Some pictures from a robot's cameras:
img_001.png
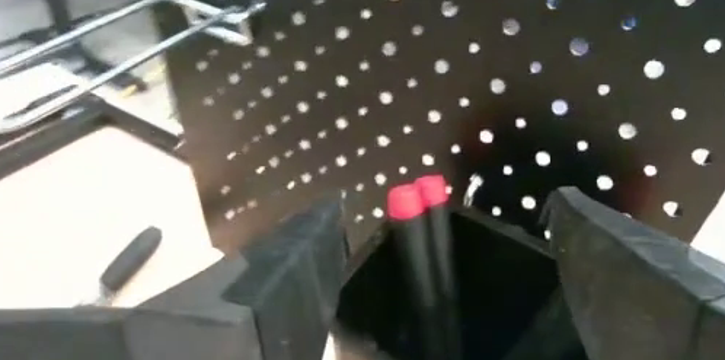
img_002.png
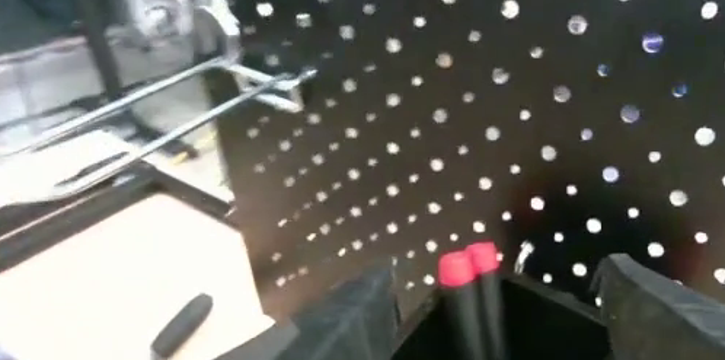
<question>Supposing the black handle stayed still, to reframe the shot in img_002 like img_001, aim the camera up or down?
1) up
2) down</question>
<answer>2</answer>
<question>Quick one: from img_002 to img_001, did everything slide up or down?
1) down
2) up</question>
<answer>2</answer>
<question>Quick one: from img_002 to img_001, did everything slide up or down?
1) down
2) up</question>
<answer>2</answer>
